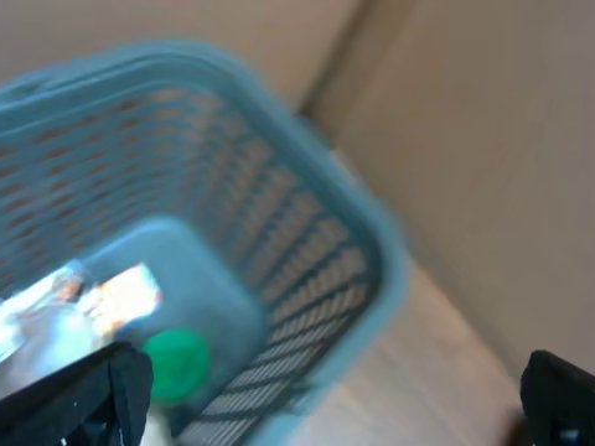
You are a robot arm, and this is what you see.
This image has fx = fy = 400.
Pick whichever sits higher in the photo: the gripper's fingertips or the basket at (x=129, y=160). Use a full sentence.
In the photo, the basket at (x=129, y=160) appears higher than the gripper's fingertips.
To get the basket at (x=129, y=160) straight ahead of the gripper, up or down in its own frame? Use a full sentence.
In the end effector's frame, the vertical direction toward the basket at (x=129, y=160) is down.
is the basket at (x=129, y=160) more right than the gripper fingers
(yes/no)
no
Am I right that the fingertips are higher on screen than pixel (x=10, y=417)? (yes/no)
Yes.
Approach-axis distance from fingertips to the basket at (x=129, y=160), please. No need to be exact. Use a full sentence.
The approach-axis offset between the TCP and the basket at (x=129, y=160) is 0.32 m.
